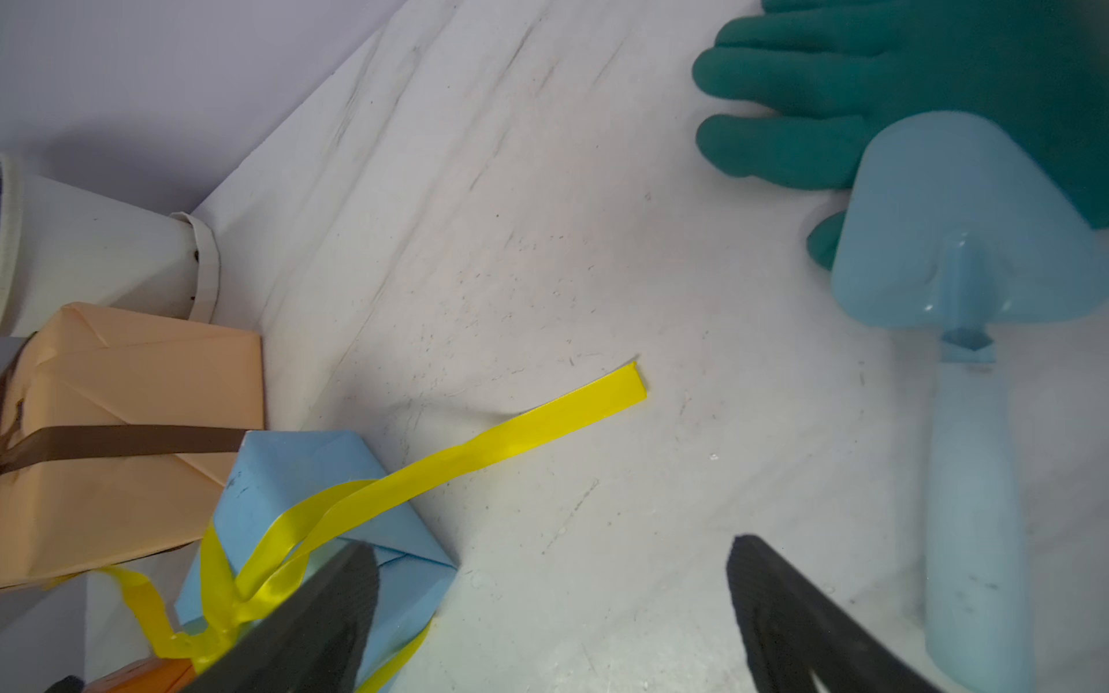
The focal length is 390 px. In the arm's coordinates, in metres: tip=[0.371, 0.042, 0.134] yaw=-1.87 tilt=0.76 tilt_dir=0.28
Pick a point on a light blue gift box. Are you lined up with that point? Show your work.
Light blue gift box: at (286, 465)
Going straight down, the gripper lands at: (658, 478)
Gap right in the image ≈ -0.211 m
Gap up in the image ≈ -0.001 m
Image right, in the arm's axes = (cos(yaw), sin(yaw)) = (cos(-1.87), sin(-1.87)) = (-0.295, -0.956)
Image up, in the arm's axes = (-sin(yaw), cos(yaw)) = (0.956, -0.295)
Move = gap right * image right + gap up * image up = -0.211 * (-0.295, -0.956) + (-0.001) * (0.956, -0.295) = (0.061, 0.202) m
Goal = tip + move = (0.371, 0.042) + (0.061, 0.202) = (0.432, 0.244) m
Length of the move = sqrt(0.061^2 + 0.202^2) = 0.211 m
Lined up (within 0.02 m)? 0.211 >= 0.02, so no
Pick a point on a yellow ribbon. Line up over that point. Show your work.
Yellow ribbon: at (240, 598)
Going straight down, the gripper lands at: (658, 478)
Gap right in the image ≈ -0.209 m
Gap up in the image ≈ -0.063 m
Image right, in the arm's axes = (cos(yaw), sin(yaw)) = (cos(-1.87), sin(-1.87)) = (-0.295, -0.956)
Image up, in the arm's axes = (-sin(yaw), cos(yaw)) = (0.956, -0.295)
Move = gap right * image right + gap up * image up = -0.209 * (-0.295, -0.956) + (-0.063) * (0.956, -0.295) = (0.001, 0.218) m
Goal = tip + move = (0.371, 0.042) + (0.001, 0.218) = (0.372, 0.260) m
Length of the move = sqrt(0.001^2 + 0.218^2) = 0.218 m
Lined up already (within 0.02 m)? 0.218 >= 0.02, so no
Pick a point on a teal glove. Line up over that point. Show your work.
Teal glove: at (849, 66)
Going straight down, the gripper lands at: (658, 478)
Gap right in the image ≈ 0.091 m
Gap up in the image ≈ 0.167 m
Image right, in the arm's axes = (cos(yaw), sin(yaw)) = (cos(-1.87), sin(-1.87)) = (-0.295, -0.956)
Image up, in the arm's axes = (-sin(yaw), cos(yaw)) = (0.956, -0.295)
Move = gap right * image right + gap up * image up = 0.091 * (-0.295, -0.956) + 0.167 * (0.956, -0.295) = (0.133, -0.136) m
Goal = tip + move = (0.371, 0.042) + (0.133, -0.136) = (0.504, -0.094) m
Length of the move = sqrt(0.133^2 + (-0.136)^2) = 0.190 m
Lined up already (within 0.02 m)? 0.190 >= 0.02, so no
